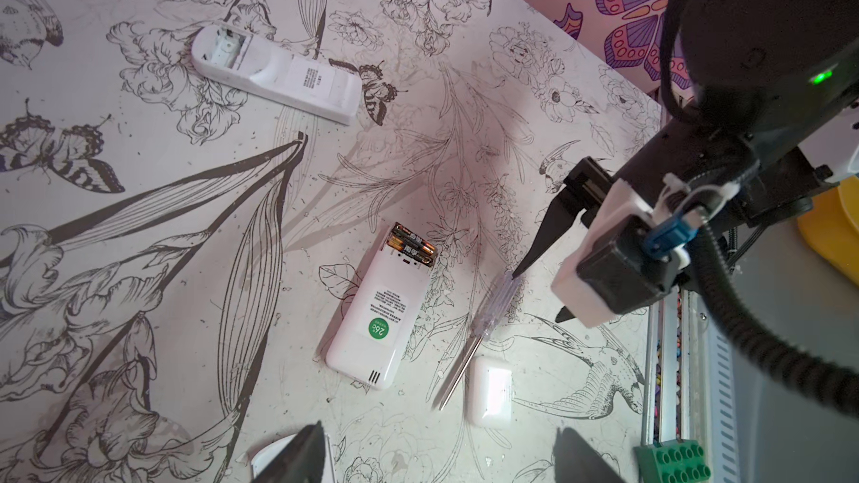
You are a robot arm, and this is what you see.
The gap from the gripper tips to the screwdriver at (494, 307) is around 9 inches.
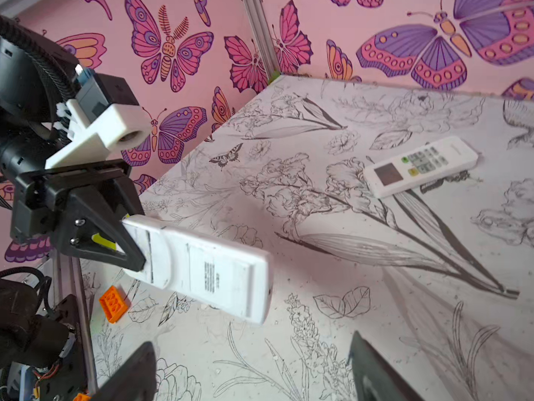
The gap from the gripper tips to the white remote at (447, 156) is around 15 inches.
